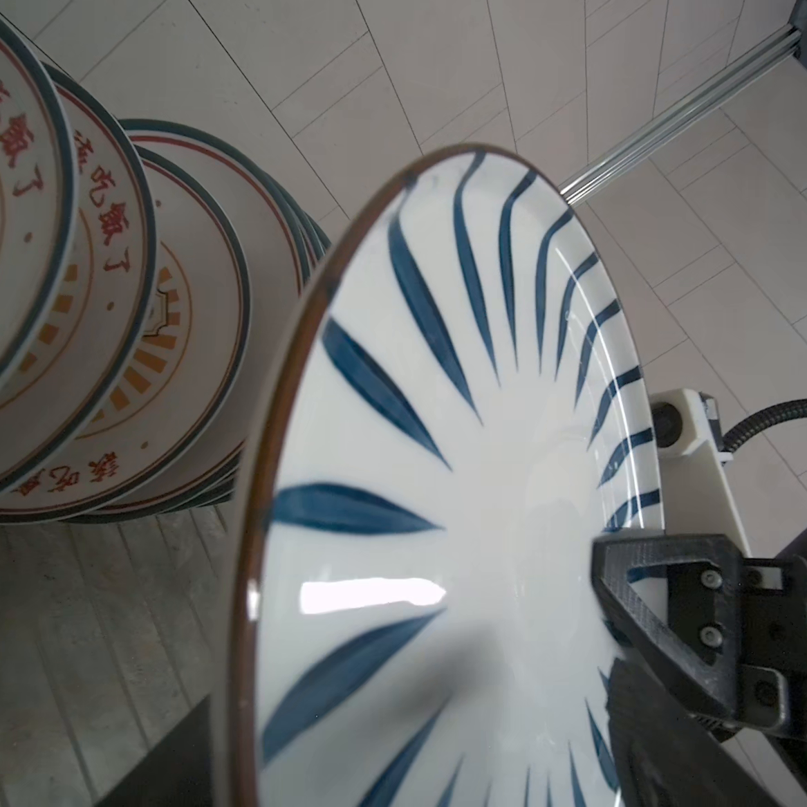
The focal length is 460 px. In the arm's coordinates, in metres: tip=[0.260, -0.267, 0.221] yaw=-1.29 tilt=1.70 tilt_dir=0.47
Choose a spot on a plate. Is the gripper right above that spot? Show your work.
Plate: at (451, 451)
Spot straight below the gripper: left of the picture
Gap right in the picture ≈ -0.032 m (measured in the arm's xy plane; from this camera angle, the point appears right of the landing spot)
Gap up in the picture ≈ 0.021 m
Picture right, in the arm's axes = (cos(yaw), sin(yaw)) = (cos(-1.29), sin(-1.29)) = (0.277, -0.961)
Picture up, in the arm's axes = (-sin(yaw), cos(yaw)) = (0.961, 0.277)
Move = gap right × picture right + gap up × picture up = -0.032 × (0.277, -0.961) + 0.021 × (0.961, 0.277) = (0.011, 0.037) m
New position = tip + move = (0.260, -0.267) + (0.011, 0.037) = (0.271, -0.230) m
Length of the move = √(0.011² + 0.037²) = 0.039 m
Lined up (within 0.02 m)? 0.039 ≥ 0.02, so no
